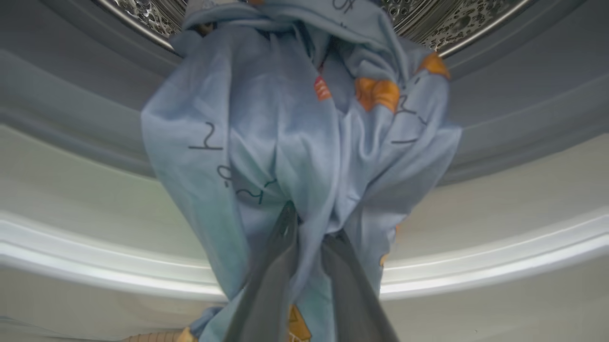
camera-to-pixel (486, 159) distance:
8cm.
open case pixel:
No open case visible.
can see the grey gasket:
True.
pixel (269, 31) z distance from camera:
11cm.
